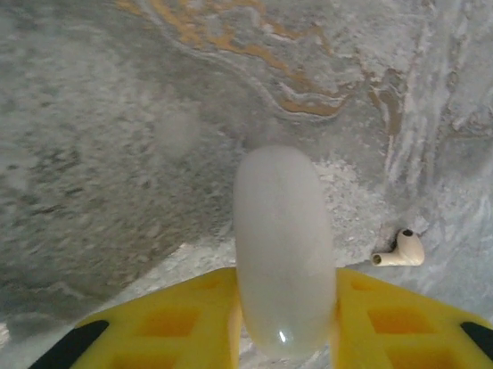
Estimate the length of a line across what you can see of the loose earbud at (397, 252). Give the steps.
True size ≈ 1.7 cm
Endpoints: (397, 233), (397, 266)
Size in pixels = 266 − 233 = 33 px
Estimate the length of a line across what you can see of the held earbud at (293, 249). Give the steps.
True size ≈ 1.9 cm
Endpoints: (236, 255), (333, 246)
Size in pixels = √((333 − 236)² + (255 − 246)²) = 97 px
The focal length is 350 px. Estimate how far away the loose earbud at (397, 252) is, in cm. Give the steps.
Distance from the camera = focal length × true size / size in pixels = 350 × 1.7 / 33 = 18.0 cm
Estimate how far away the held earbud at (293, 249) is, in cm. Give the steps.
Distance from the camera = focal length × true size / size in pixels = 350 × 1.9 / 97 = 6.9 cm
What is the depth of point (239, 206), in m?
0.072
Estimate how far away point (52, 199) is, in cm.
7.6
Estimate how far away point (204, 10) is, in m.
0.086
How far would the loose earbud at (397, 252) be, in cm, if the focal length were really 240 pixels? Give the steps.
Distance from the camera = focal length × true size / size in pixels = 240 × 1.7 / 33 = 12.4 cm
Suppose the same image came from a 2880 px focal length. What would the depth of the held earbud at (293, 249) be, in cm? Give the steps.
Distance from the camera = focal length × true size / size in pixels = 2880 × 1.9 / 97 = 56.4 cm
